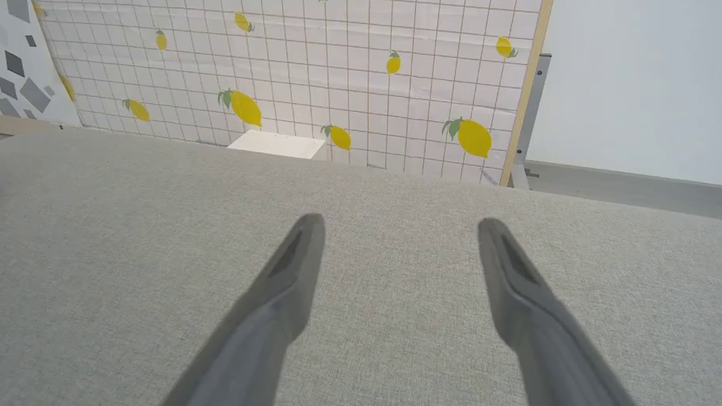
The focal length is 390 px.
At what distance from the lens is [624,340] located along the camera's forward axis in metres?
0.253

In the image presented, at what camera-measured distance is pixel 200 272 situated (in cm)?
31.1

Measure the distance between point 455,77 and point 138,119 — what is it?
927mm

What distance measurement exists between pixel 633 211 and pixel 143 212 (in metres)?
0.495

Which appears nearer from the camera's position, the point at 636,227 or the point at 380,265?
the point at 380,265

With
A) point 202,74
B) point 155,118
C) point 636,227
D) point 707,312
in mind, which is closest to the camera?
point 707,312

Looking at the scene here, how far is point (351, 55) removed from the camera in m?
0.892

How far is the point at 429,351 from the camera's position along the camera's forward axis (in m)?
0.251

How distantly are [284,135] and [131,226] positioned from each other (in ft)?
2.400

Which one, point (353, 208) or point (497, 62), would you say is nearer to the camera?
point (353, 208)

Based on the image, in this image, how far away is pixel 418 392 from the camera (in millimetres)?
230

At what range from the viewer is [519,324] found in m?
0.078

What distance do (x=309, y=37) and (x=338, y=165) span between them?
54.7 centimetres

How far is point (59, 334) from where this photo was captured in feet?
0.874

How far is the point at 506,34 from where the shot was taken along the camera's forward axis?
77.6cm

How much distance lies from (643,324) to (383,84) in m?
0.754

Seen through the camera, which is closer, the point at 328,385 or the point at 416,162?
the point at 328,385

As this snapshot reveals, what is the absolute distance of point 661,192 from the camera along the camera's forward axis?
103.0cm

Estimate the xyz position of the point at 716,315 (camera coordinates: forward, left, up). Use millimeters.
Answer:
(272, -265, -85)

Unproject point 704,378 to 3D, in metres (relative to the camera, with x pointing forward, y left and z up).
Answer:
(0.230, -0.216, -0.111)

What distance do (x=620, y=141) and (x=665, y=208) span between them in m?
0.250

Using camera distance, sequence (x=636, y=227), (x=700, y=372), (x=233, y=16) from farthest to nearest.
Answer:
(x=233, y=16), (x=636, y=227), (x=700, y=372)

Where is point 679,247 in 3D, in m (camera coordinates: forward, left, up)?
(0.343, -0.297, -0.042)
